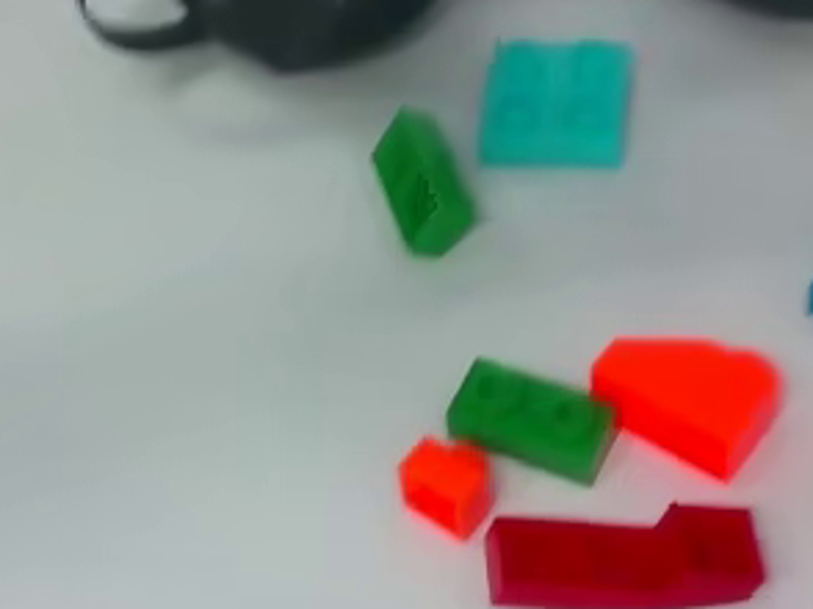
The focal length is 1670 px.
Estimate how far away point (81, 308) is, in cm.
38.9
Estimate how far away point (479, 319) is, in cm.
36.7
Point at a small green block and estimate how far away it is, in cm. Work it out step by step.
Pixel: (507, 413)
Edges: (457, 394), (608, 447)
Size in the image = sqrt((608 - 457)^2 + (447 - 394)^2) = 160 px
Real size ≈ 3.2 cm
Depth = focal length * real size / size in the image = 1670 * 3.2 / 160 = 33.4 cm
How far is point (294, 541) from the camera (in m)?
0.344
